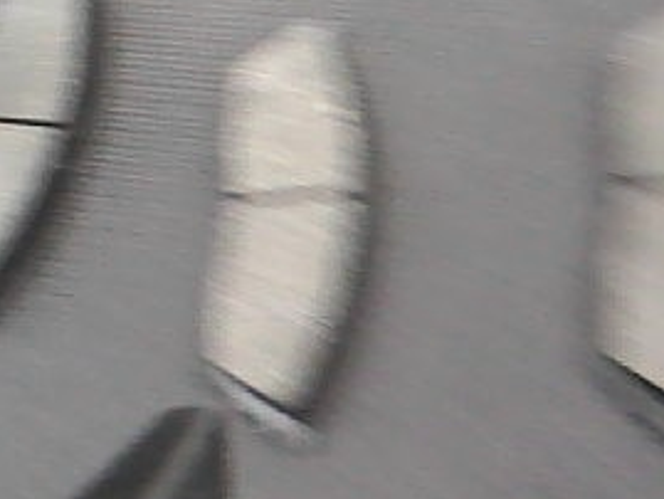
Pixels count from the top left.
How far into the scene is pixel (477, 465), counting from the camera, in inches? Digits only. 11.6
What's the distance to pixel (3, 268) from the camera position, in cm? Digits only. 35.4
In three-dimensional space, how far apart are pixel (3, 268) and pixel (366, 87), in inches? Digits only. 4.4
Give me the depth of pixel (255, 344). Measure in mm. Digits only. 310
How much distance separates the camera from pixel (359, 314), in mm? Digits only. 317
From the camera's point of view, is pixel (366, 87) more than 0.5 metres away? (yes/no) no
